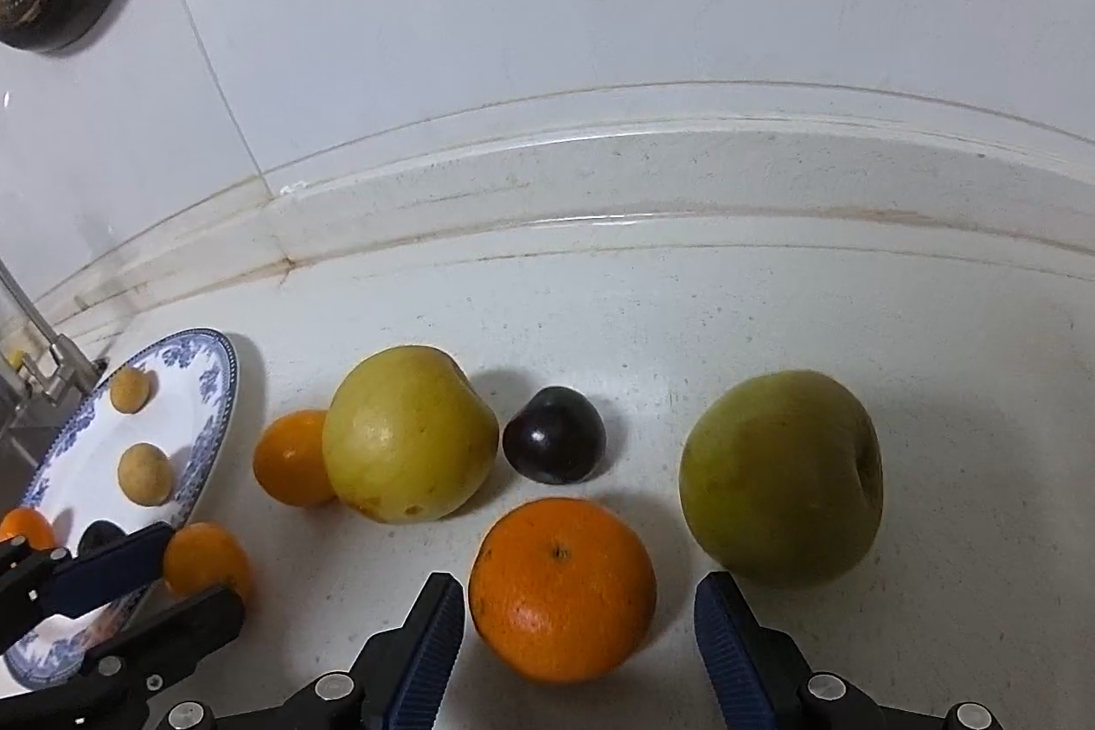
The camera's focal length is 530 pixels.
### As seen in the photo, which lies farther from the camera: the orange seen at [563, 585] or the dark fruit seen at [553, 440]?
It's the dark fruit.

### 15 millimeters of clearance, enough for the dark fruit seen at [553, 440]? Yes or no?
No

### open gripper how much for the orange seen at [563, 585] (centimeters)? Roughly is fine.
Somewhere near 4 centimeters.

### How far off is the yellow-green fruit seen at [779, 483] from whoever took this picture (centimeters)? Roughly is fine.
I'd say 10 centimeters.

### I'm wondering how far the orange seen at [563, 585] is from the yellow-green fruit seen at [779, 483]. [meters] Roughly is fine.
0.05 meters

